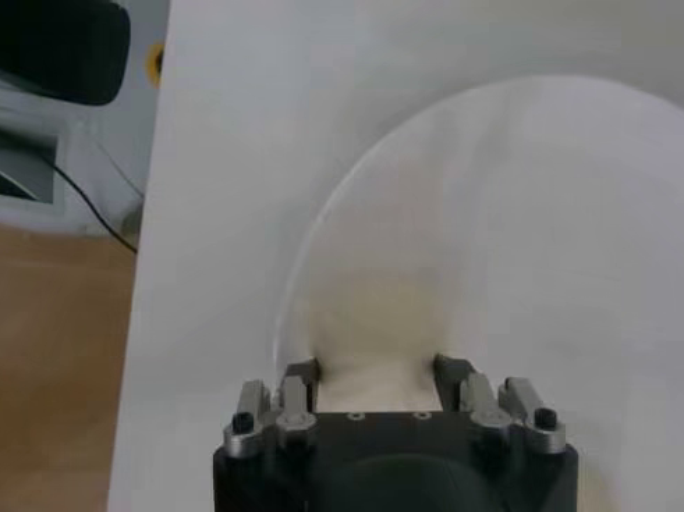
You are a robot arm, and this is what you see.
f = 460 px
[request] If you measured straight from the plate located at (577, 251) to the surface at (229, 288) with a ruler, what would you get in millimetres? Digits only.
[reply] 201
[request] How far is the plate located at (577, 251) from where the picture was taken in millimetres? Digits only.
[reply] 263
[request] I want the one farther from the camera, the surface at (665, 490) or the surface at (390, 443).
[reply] surface at (665, 490)
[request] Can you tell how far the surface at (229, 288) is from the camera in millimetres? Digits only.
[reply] 259
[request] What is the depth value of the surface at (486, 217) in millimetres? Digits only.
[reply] 259
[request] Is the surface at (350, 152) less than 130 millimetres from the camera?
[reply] no
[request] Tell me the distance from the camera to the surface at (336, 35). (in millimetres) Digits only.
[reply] 264
